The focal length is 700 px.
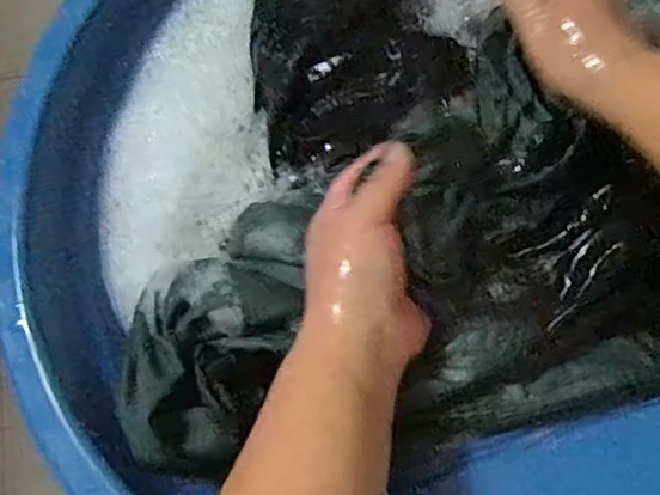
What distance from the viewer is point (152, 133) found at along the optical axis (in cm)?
46.1

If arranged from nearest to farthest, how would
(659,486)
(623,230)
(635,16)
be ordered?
(659,486), (623,230), (635,16)

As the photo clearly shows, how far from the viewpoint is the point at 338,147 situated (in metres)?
0.433

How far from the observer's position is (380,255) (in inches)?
13.41

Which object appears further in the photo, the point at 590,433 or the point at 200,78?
the point at 200,78

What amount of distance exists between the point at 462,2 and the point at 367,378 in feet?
0.923

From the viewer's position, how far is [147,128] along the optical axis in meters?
0.462

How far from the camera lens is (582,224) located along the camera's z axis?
0.384m

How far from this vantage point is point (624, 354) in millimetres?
361

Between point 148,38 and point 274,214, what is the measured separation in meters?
0.163

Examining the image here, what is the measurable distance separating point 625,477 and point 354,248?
0.177 m

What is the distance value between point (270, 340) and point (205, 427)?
0.182 feet

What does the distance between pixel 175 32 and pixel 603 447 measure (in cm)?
36.7

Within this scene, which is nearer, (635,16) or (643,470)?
(643,470)

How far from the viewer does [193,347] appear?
382mm

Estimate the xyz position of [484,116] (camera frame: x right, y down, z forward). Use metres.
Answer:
(0.093, -0.078, 0.408)

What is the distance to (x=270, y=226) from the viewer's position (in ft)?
1.317

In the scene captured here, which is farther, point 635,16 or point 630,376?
point 635,16

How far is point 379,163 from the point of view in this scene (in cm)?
37.4

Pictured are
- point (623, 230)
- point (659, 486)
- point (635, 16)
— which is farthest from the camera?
point (635, 16)

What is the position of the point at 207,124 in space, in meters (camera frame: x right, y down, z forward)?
(-0.077, -0.079, 0.460)

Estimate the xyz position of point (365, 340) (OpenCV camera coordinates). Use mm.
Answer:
(17, 42, 324)

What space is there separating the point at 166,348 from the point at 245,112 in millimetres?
165
